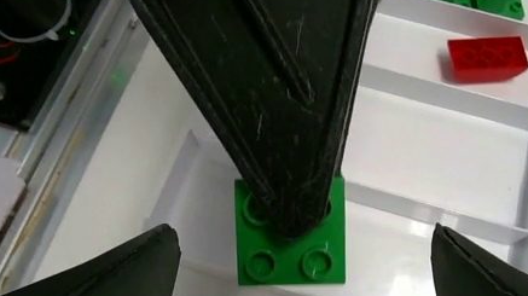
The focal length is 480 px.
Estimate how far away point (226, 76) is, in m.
0.115
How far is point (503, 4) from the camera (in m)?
0.405
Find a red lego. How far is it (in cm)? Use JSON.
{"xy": [487, 57], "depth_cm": 39.4}
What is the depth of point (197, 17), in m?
0.113
